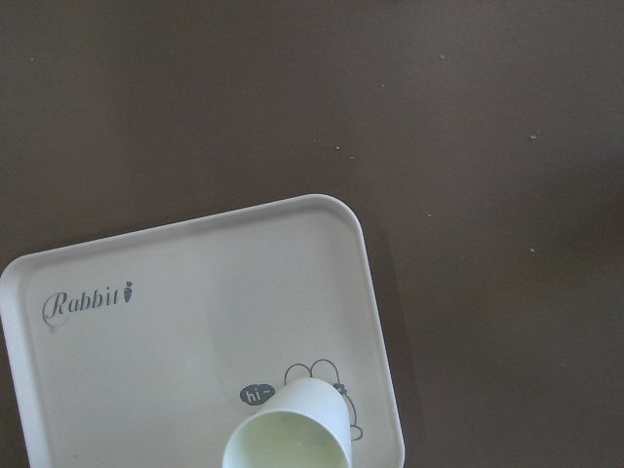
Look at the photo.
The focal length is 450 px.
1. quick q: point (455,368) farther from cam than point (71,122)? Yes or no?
no
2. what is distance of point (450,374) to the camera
322 mm
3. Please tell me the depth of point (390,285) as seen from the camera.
328 mm
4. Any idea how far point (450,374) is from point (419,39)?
240 mm
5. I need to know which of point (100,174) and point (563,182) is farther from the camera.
point (100,174)
